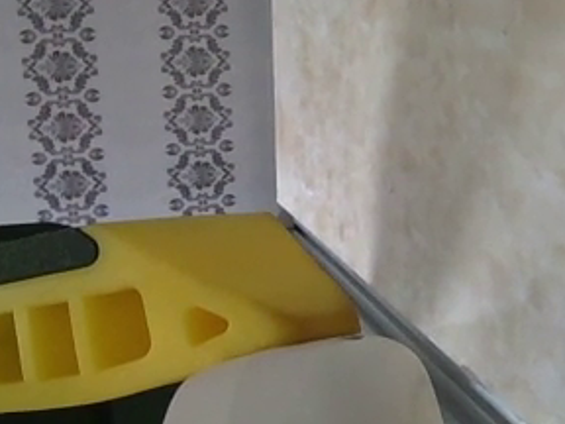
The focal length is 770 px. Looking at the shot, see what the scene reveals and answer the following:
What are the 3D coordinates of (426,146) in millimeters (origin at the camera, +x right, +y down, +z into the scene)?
(81, -37, 430)

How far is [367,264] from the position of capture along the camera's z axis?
1.791 feet

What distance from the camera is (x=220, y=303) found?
0.103 metres

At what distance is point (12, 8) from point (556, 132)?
1.944 feet

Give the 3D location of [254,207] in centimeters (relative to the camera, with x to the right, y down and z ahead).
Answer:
(-3.0, -0.6, 84.5)

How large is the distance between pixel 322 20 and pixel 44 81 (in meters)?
0.314

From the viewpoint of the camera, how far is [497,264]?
1.198ft

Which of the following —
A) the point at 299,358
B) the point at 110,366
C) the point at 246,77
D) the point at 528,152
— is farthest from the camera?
the point at 246,77

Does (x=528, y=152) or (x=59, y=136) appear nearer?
(x=528, y=152)

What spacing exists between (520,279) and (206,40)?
1.729 feet

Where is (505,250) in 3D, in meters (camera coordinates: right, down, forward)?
(0.104, 0.018, 0.356)

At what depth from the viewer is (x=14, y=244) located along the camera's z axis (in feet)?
0.408

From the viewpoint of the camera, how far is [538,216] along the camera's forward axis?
0.325 m

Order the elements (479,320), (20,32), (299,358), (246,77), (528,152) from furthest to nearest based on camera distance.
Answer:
1. (246,77)
2. (20,32)
3. (479,320)
4. (528,152)
5. (299,358)

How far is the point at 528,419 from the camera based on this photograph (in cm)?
34.8

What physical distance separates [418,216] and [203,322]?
0.354 meters

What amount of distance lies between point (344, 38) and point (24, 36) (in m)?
0.358

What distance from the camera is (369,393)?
8.2 cm

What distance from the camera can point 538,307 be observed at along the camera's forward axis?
332 millimetres

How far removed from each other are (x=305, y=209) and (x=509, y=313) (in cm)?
34.9

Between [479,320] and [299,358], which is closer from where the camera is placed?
[299,358]

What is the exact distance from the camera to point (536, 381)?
34.0 cm
